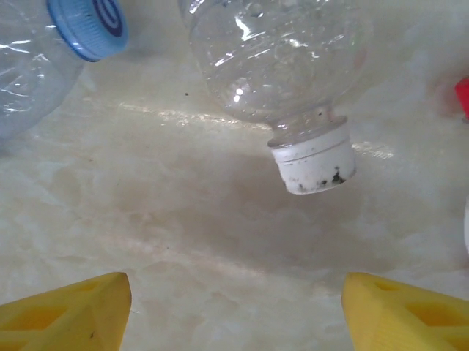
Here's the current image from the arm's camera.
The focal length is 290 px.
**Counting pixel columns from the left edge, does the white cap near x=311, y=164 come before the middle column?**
No

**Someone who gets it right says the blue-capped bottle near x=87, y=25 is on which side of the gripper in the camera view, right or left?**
Left

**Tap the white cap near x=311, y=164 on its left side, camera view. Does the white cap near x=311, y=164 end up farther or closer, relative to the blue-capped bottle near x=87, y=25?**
Farther

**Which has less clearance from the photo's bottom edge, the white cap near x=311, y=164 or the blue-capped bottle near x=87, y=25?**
The white cap

